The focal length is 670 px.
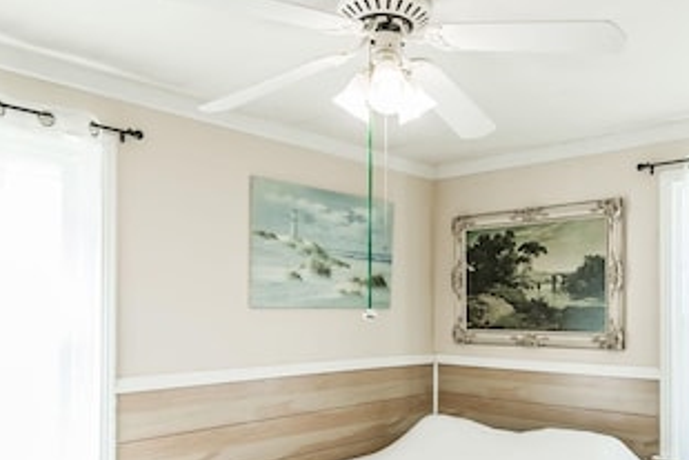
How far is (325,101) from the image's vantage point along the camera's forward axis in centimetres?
305

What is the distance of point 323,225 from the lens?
354 centimetres

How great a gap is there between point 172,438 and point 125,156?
1.17 m

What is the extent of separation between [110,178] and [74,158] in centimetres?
14

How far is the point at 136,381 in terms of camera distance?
2.77 meters

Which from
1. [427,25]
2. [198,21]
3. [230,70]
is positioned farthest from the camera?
[230,70]

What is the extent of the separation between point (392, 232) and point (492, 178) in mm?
659

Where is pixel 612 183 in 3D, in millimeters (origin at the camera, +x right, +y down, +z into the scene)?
(1370, -238, 3285)

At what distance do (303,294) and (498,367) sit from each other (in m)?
1.19

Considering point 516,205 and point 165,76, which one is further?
point 516,205

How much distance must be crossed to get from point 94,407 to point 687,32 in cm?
249

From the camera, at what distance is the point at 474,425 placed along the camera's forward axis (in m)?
3.37

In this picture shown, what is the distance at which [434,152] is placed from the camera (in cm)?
385

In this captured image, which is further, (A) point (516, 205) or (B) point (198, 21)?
(A) point (516, 205)

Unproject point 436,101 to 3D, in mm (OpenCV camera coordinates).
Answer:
(274, -363, 1943)

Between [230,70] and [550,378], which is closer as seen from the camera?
[230,70]

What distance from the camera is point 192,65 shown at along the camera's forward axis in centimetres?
269

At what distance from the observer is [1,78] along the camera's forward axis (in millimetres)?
2595

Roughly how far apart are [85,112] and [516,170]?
2.17 m

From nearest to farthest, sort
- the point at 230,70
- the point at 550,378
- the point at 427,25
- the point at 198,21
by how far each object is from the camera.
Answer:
the point at 427,25, the point at 198,21, the point at 230,70, the point at 550,378

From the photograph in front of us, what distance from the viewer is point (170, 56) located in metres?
2.62

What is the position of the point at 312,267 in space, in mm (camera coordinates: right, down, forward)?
(-147, 203, 3465)

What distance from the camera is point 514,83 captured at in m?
2.65
